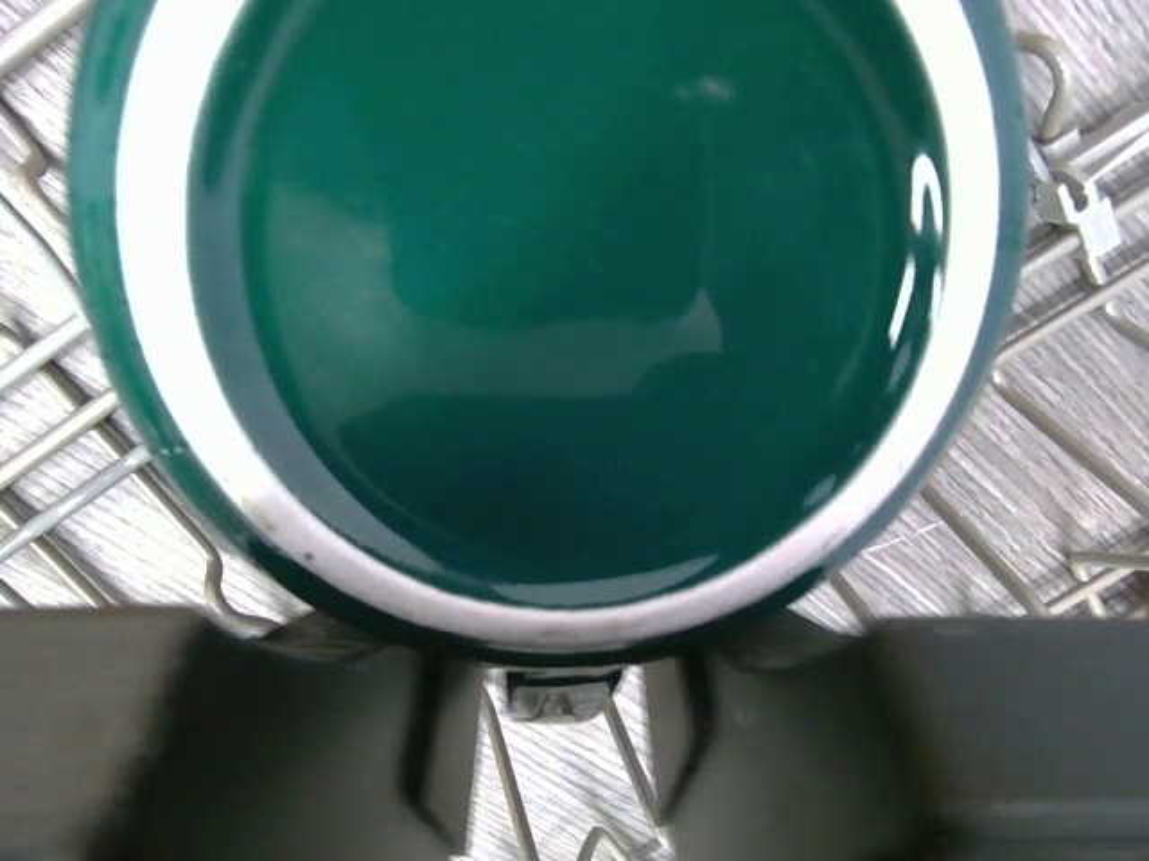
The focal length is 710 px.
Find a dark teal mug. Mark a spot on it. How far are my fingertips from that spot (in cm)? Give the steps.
Where the fingertips would meet: at (563, 514), depth ≈ 14.9 cm
Dark teal mug: at (548, 323), depth ≈ 6.2 cm
Ahead = object depth - fingertip depth = 6.2 - 14.9 = -8.7 cm
Right of the fingertips ≈ 0.0 cm
Down from the fingertips ≈ -2.7 cm
Straight-line distance = √(ahead² + right² + down²) = √((-8.7)² + 0.0² + (-2.7)²) = 9.1 cm
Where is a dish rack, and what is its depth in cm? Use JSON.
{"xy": [74, 458], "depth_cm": 15.1}
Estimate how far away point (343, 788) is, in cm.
5.5
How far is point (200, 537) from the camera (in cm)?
16.0
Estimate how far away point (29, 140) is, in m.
0.133
